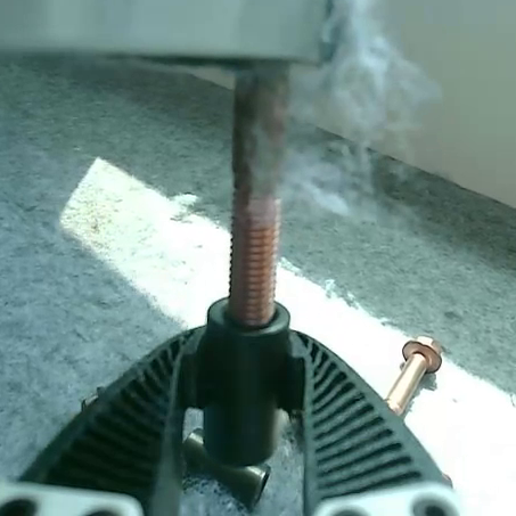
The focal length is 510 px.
Lengthwise, the copper bolt at column 261, row 91 comes in at around 5 centimeters.
